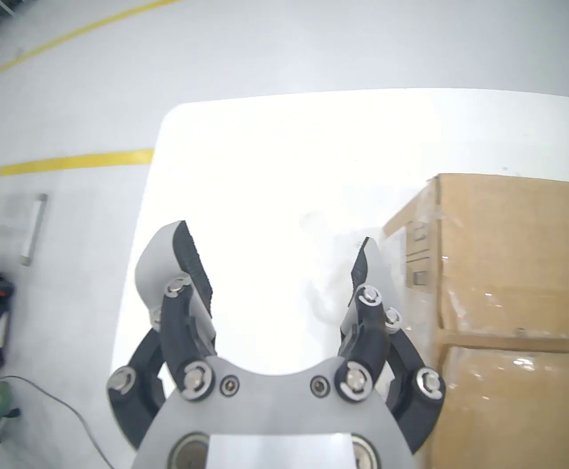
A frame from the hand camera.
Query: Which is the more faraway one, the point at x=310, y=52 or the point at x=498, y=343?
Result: the point at x=310, y=52
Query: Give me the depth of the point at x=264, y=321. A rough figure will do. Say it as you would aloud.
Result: thirty-two centimetres
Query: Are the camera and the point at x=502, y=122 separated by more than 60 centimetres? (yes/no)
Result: no
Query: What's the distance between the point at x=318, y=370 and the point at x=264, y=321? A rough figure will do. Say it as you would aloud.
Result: twenty-eight centimetres
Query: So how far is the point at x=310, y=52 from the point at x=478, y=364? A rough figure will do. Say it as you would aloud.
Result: one hundred fifty-three centimetres
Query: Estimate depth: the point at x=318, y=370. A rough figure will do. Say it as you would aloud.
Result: six centimetres
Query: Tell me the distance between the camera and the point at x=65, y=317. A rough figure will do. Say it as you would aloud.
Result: one hundred nine centimetres
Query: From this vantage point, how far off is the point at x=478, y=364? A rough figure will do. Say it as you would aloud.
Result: twelve centimetres
